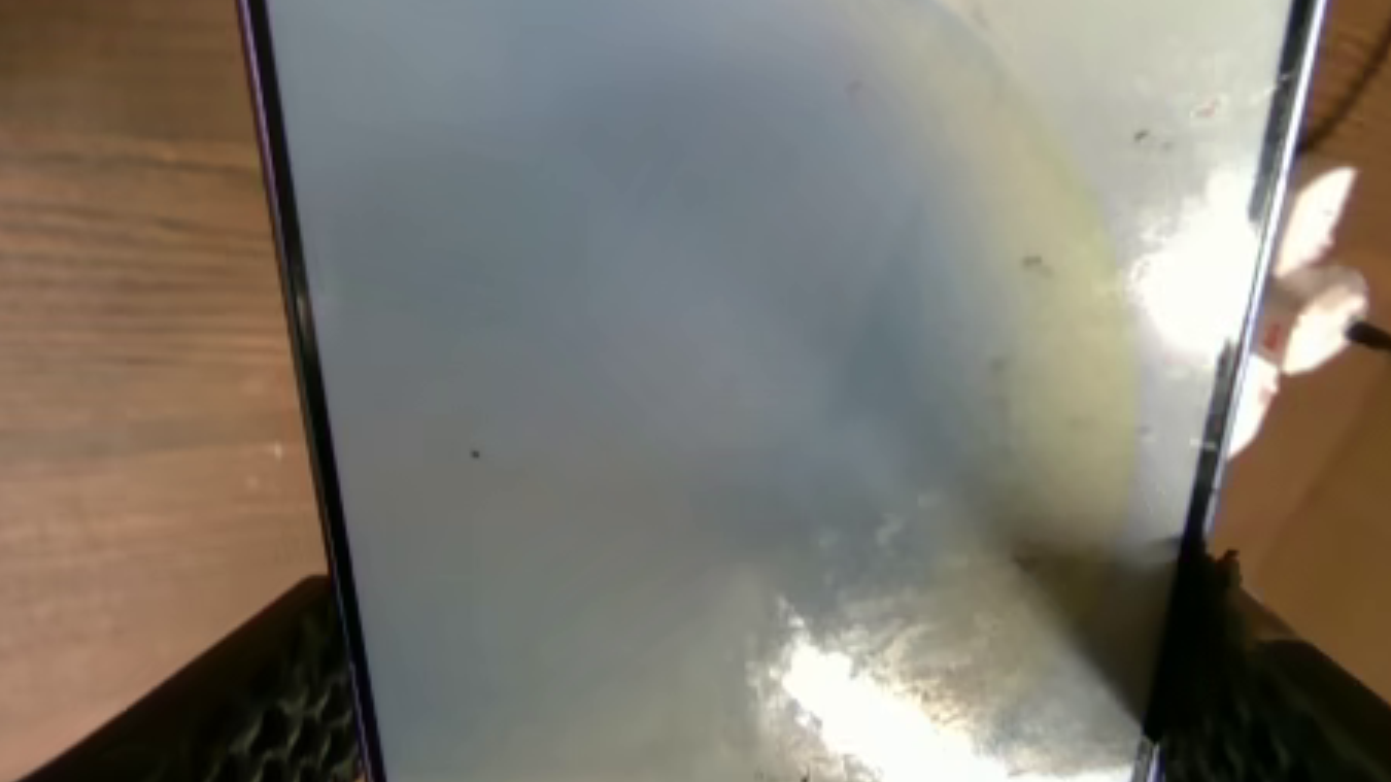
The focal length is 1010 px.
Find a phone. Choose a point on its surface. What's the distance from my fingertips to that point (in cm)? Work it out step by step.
Where the fingertips would meet: pixel (713, 636), depth ≈ 9.5 cm
Phone: pixel (777, 20), depth ≈ 7.1 cm
Ahead = object depth − fingertip depth = 7.1 − 9.5 = -2.4 cm
Right of the fingertips ≈ 0.5 cm
Down from the fingertips ≈ -5.2 cm
Total distance = √(ahead² + right² + down²) = √((-2.4)² + 0.5² + (-5.2)²) = 5.7 cm
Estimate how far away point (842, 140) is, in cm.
7.4
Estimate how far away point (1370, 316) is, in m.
0.78
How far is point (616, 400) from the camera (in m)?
0.08
